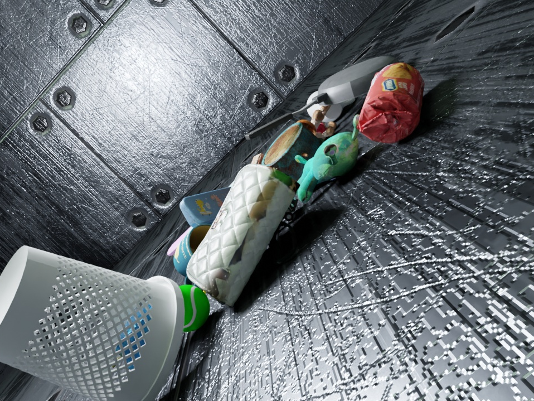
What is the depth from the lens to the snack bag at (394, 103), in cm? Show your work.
Edges: (391, 63), (391, 143)
Actual size across the view ≈ 11.1 cm
Size in pixels = 143 − 63 = 80 px
Focal length ≈ 510 px
Depth = focal length × actual size / size in pixels = 510 × 11.1 / 80 = 70.8 cm
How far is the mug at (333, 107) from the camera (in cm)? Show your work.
Edges: (309, 95), (352, 103)
Actual size across the view ≈ 10.0 cm
Size in pixels = √((352 − 309)² + (103 − 95)²) = 44 px
Depth = focal length × actual size / size in pixels = 510 × 10.0 / 44 = 115.9 cm
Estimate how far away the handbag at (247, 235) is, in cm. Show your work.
Edges: (276, 169), (207, 294)
Actual size across the view ≈ 20.1 cm
Size in pixels = √((276 − 207)² + (294 − 169)²) = 143 px
Depth = focal length × actual size / size in pixels = 510 × 20.1 / 143 = 71.7 cm
